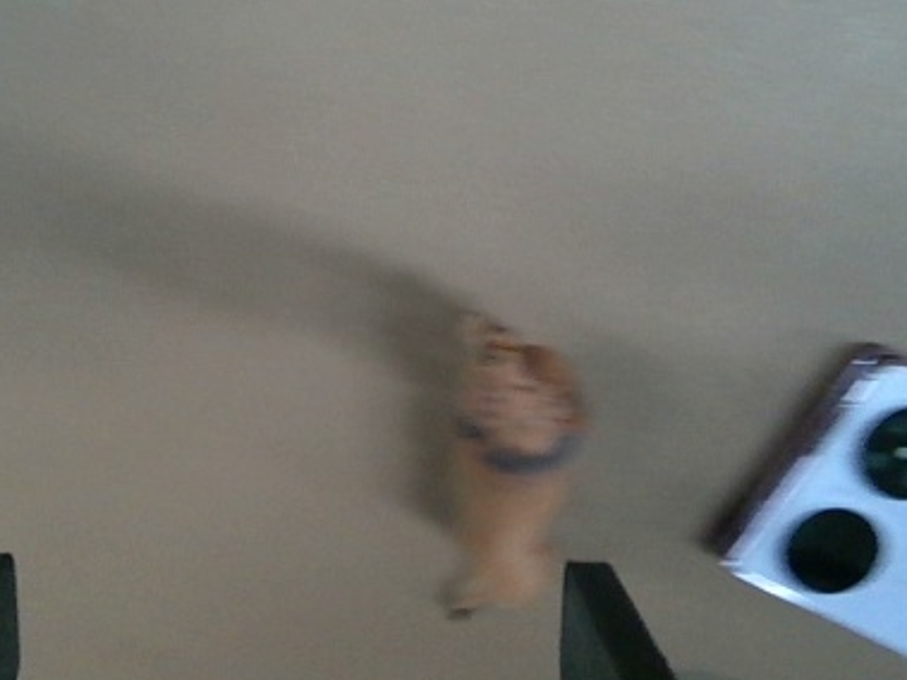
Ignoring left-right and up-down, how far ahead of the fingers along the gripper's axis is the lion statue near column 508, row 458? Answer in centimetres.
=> 6.7 cm.
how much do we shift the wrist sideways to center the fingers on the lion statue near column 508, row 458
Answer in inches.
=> Right: 2.0 in.
